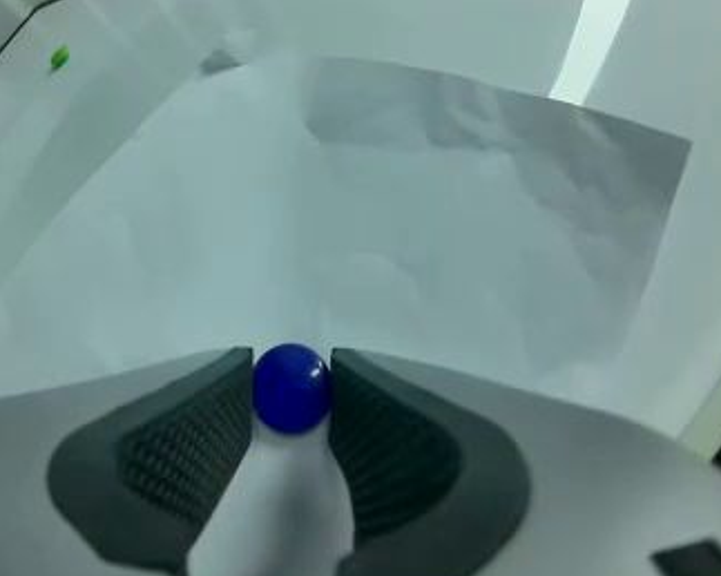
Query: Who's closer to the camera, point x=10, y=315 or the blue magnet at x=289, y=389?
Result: the blue magnet at x=289, y=389
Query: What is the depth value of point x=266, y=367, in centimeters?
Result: roughly 11.3 cm
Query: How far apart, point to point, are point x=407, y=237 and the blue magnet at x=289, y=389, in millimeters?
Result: roughly 66 mm
